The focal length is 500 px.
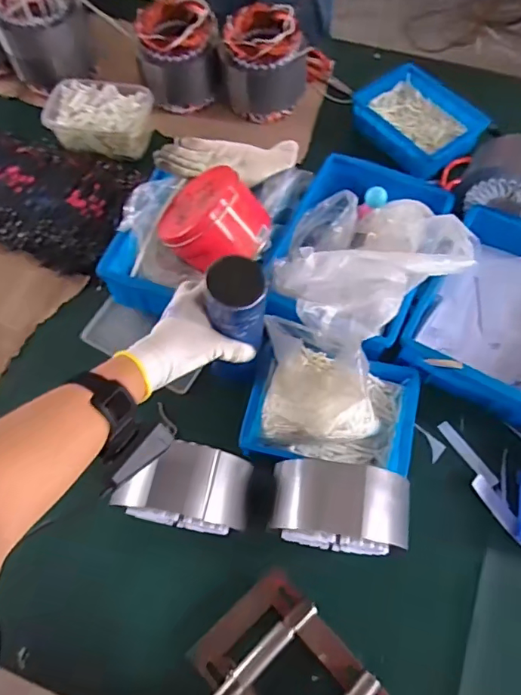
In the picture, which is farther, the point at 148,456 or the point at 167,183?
the point at 167,183

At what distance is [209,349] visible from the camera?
519 mm

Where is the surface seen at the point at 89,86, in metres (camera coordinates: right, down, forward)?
(-0.299, -0.456, 0.892)

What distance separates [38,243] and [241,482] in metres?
0.52

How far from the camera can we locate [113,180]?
0.84 metres

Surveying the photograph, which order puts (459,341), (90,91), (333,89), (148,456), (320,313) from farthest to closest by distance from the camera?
(333,89)
(90,91)
(459,341)
(320,313)
(148,456)

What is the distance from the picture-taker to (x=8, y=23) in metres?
0.89

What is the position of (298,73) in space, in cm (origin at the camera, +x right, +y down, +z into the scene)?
(6.8, -48.6, 90.4)

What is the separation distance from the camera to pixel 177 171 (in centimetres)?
76.0

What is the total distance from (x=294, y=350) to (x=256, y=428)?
0.360ft

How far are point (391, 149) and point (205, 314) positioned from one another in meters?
0.52

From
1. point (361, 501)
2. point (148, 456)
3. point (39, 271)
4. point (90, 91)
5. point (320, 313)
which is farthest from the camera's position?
point (90, 91)

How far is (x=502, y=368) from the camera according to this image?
684mm

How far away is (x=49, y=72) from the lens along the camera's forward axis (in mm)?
944

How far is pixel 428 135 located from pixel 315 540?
0.73m

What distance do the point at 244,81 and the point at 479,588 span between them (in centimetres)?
84.9

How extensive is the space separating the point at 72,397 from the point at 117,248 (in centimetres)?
35.2

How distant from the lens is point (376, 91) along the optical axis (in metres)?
0.92

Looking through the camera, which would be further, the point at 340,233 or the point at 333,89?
the point at 333,89

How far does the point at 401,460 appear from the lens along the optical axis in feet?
2.00

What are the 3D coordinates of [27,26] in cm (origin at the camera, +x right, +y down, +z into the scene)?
(-39.6, -54.6, 87.0)

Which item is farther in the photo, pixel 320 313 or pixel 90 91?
pixel 90 91

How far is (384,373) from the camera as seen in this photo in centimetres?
66.6
